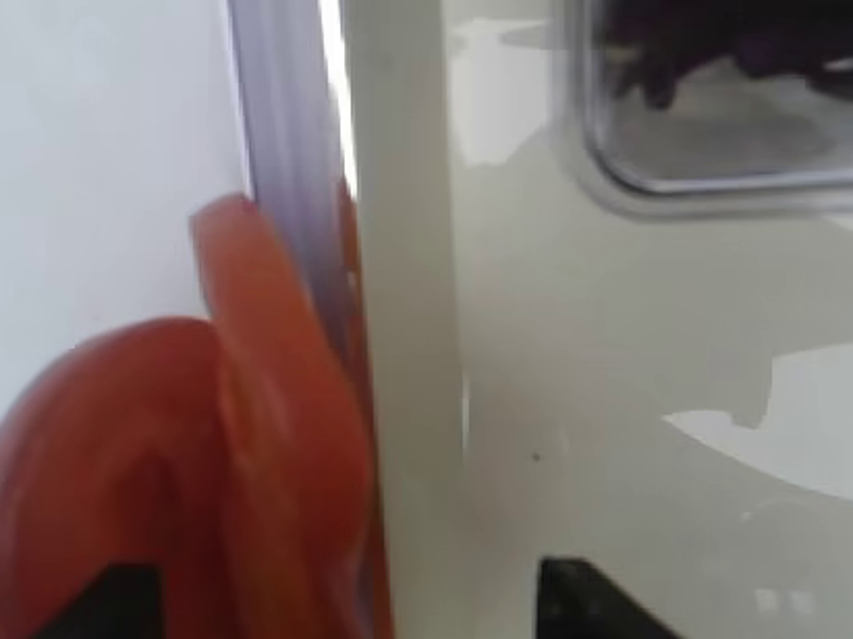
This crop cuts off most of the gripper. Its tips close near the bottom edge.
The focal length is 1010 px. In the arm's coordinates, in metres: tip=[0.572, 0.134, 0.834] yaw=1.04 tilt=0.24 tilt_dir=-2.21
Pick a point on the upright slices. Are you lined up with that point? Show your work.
Upright slices: pixel (227, 637)
Going straight down, the gripper lands at: (351, 635)
Gap right in the picture ≈ -0.021 m
Gap up in the picture ≈ -0.012 m
Picture right, in the arm's axes = (cos(yaw), sin(yaw)) = (cos(1.04), sin(1.04)) = (0.506, 0.862)
Picture up, in the arm's axes = (-sin(yaw), cos(yaw)) = (-0.862, 0.506)
Move = gap right × picture right + gap up × picture up = -0.021 × (0.506, 0.862) + (-0.012) × (-0.862, 0.506) = (0.000, -0.024) m
Goal = tip + move = (0.572, 0.134) + (0.000, -0.024) = (0.572, 0.110) m
Distance to move = √(0.000² + (-0.024)²) = 0.024 m
Lined up (within 0.02 m)? 0.024 ≥ 0.02, so no
